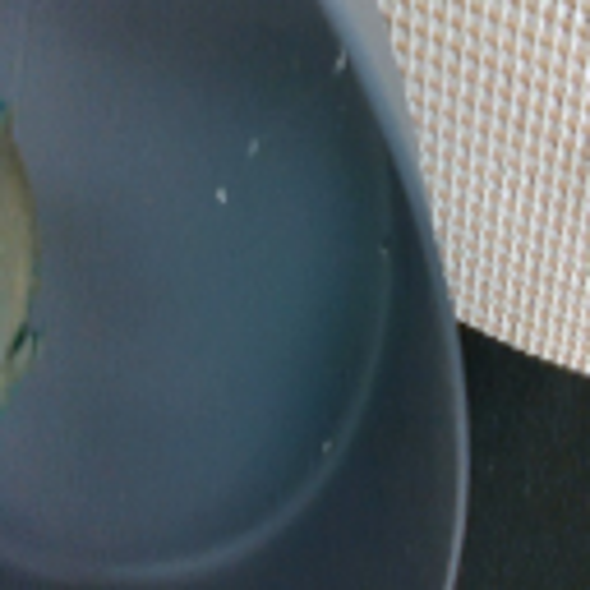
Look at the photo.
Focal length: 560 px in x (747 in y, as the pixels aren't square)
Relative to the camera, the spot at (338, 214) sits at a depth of 0.080 metres.
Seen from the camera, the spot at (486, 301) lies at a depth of 0.091 metres.
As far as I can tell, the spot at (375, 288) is 0.081 metres from the camera.
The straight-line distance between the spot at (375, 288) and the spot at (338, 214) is 0.010 metres.
